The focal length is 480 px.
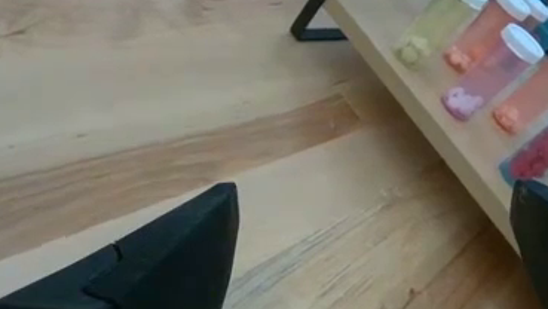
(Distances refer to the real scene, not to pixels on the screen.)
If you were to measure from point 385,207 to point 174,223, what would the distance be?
0.205 m

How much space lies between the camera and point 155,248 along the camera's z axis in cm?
7.7

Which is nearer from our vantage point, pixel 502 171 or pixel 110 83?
pixel 110 83

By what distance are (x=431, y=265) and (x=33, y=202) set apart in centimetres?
19.6

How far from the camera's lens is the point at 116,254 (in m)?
0.075

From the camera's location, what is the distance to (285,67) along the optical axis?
1.013 feet

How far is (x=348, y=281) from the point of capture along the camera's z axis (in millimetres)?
231

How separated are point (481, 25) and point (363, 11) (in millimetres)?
81

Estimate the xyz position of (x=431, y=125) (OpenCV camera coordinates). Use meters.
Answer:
(0.094, -0.017, 0.276)

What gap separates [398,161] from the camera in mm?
306

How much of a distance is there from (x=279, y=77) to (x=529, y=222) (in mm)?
221

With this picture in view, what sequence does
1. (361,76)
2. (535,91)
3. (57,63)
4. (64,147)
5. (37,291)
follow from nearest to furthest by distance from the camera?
(37,291)
(64,147)
(57,63)
(535,91)
(361,76)

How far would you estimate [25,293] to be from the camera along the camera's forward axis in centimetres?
6.6

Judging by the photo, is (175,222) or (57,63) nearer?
(175,222)

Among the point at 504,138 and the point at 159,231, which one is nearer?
the point at 159,231

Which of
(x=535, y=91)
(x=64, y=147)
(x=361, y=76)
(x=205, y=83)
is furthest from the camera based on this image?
(x=361, y=76)

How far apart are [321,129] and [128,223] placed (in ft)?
0.428

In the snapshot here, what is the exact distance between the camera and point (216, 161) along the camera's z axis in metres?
0.238

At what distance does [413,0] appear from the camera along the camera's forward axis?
0.366 meters

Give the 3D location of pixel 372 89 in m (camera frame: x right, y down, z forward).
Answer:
(0.072, -0.047, 0.342)

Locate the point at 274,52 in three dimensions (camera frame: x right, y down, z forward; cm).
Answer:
(0.1, -6.7, 31.2)

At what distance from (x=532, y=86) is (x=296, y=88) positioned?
0.502ft

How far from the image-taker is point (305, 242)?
0.767 feet
